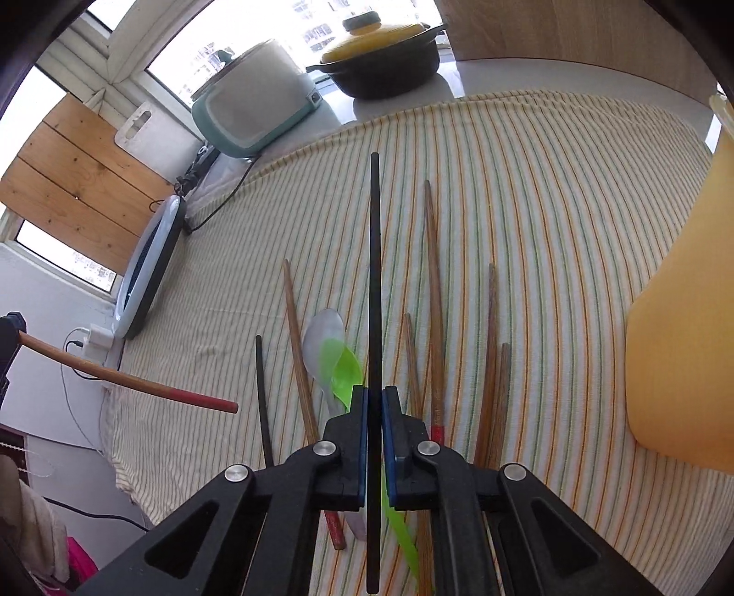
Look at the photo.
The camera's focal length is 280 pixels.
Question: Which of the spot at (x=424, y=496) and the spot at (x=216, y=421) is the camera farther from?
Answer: The spot at (x=216, y=421)

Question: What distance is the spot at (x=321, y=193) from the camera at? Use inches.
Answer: 9.6 inches

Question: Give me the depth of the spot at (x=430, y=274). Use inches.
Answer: 6.6 inches

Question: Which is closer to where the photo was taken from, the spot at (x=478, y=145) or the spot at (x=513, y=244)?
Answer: The spot at (x=513, y=244)

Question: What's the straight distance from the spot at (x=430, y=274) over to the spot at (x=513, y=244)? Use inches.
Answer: 2.3 inches

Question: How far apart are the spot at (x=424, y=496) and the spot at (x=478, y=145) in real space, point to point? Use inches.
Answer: 9.6 inches

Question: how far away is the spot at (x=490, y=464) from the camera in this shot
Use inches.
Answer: 4.7 inches

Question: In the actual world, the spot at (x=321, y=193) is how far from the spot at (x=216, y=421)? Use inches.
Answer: 8.9 inches

